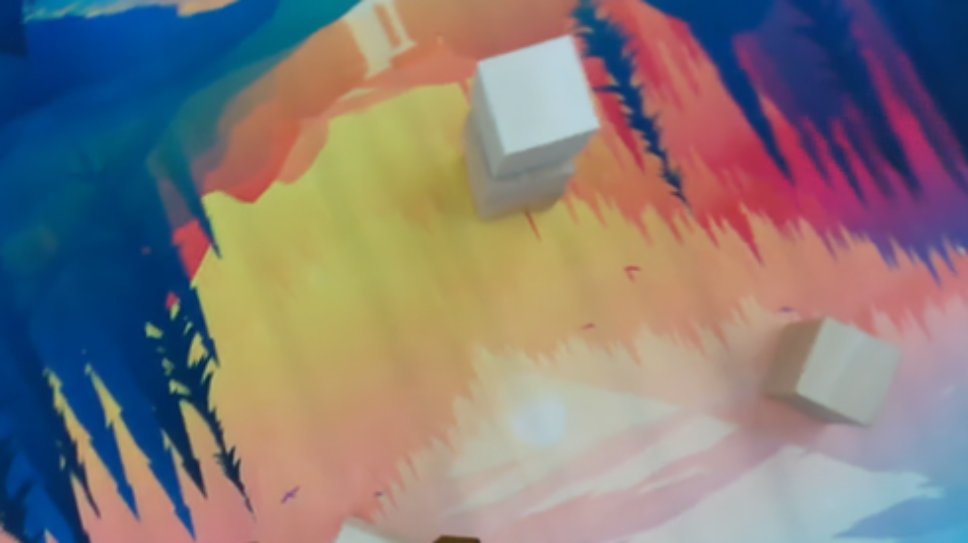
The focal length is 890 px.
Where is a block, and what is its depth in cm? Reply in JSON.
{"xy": [834, 364], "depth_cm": 32.3}
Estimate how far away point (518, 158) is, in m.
0.280
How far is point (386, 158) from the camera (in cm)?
36.2
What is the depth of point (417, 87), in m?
0.364
